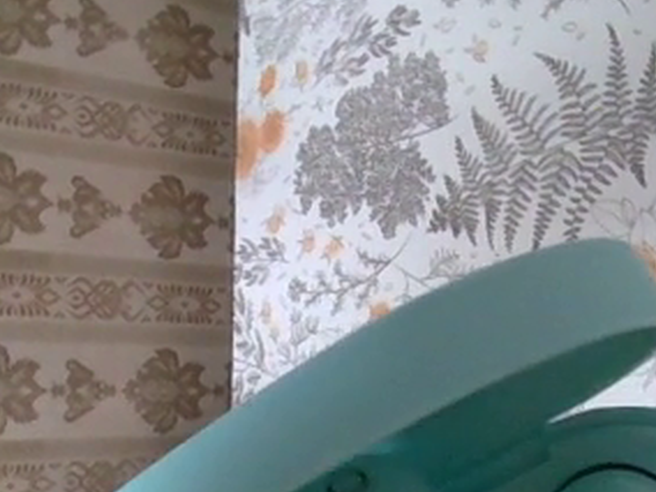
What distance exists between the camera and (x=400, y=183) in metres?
0.531

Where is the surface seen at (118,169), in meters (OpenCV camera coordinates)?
(-0.166, -0.060, 0.726)

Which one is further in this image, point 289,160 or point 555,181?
point 289,160

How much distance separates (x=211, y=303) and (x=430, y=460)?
26.90 inches

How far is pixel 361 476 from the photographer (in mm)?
81

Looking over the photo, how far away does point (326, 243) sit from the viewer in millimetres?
588

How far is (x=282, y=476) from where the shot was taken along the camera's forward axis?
6.6cm

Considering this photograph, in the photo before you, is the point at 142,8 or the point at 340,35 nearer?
the point at 340,35

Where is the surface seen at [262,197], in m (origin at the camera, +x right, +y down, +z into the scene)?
(-0.048, -0.034, 0.662)

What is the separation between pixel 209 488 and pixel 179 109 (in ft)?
2.340

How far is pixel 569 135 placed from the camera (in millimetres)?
429

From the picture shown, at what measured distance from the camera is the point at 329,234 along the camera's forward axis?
1.923 feet

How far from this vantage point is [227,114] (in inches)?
30.95

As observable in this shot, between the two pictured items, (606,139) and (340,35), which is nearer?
(606,139)

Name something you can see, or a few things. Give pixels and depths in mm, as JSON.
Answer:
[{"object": "lid", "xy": [386, 389], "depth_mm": 65}]

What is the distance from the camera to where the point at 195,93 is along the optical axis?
2.529 ft

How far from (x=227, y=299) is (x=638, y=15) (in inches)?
17.71

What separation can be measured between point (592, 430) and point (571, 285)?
0.026m
